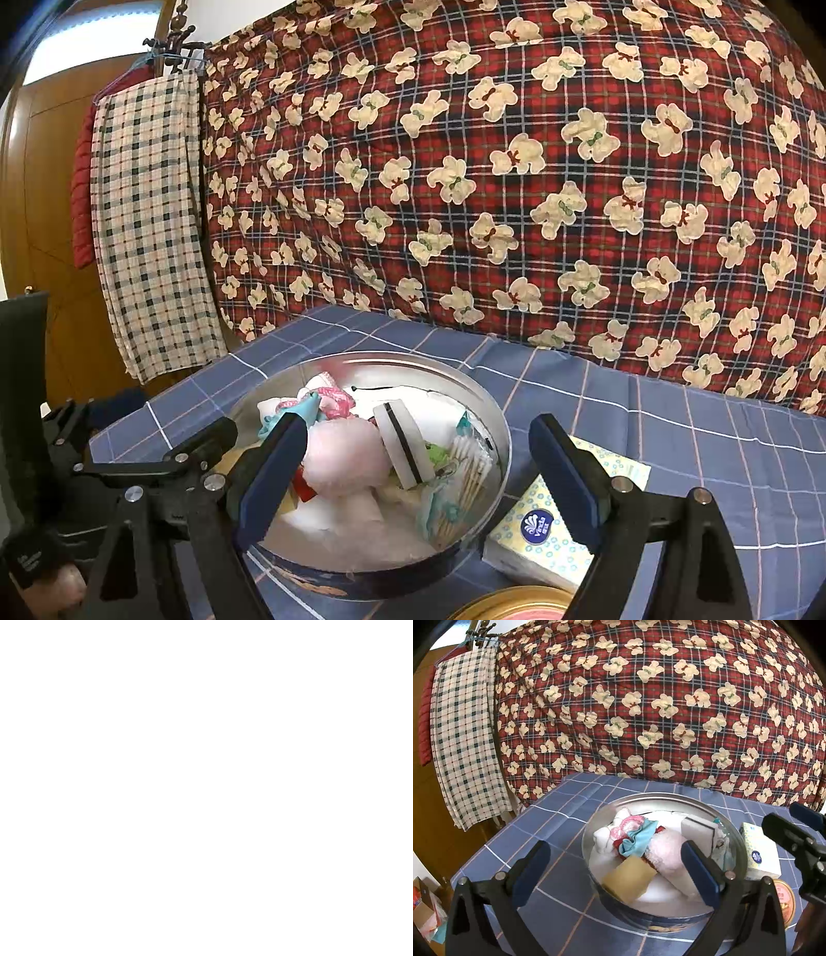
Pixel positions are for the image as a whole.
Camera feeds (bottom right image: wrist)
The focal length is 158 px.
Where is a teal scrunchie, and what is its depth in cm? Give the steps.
Position in the image: (640, 839)
Opposite edges: (627, 831), (649, 843)
Span in the image = √((649 - 627)² + (843 - 831)²) = 25 px
Real span ≈ 3.4 cm
Depth = focal length × real span / span in the image = 158 × 3.4 / 25 = 21.5 cm
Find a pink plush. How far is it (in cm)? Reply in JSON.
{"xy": [665, 852], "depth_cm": 19.2}
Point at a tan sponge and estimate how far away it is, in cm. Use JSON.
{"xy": [628, 878], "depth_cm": 16.1}
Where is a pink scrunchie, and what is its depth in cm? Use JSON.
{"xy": [628, 825], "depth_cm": 26.9}
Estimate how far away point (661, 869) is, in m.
0.190
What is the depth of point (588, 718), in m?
0.470
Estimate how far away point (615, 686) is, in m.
0.393
